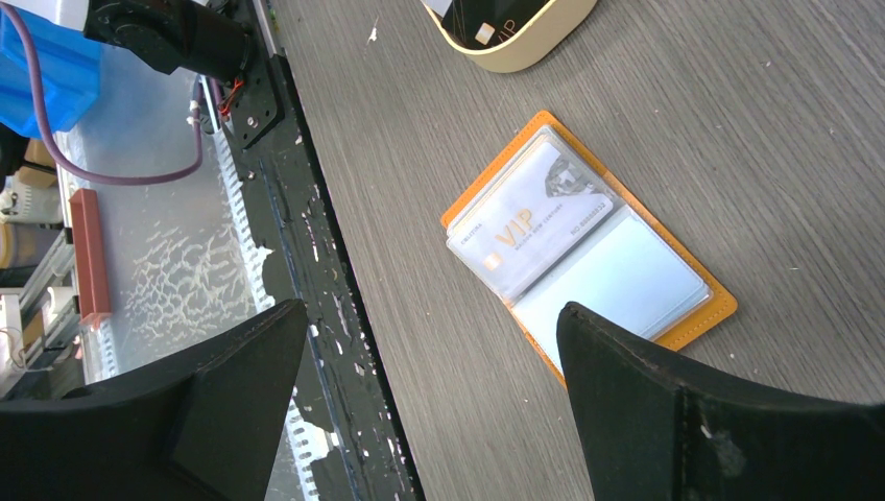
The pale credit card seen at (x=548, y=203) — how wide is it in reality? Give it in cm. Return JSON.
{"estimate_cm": 5.6}
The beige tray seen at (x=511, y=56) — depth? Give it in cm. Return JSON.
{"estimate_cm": 27.2}
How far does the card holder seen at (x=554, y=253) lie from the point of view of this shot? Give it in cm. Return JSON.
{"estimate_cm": 26.8}
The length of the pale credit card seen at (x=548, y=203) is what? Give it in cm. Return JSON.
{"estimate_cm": 9.1}
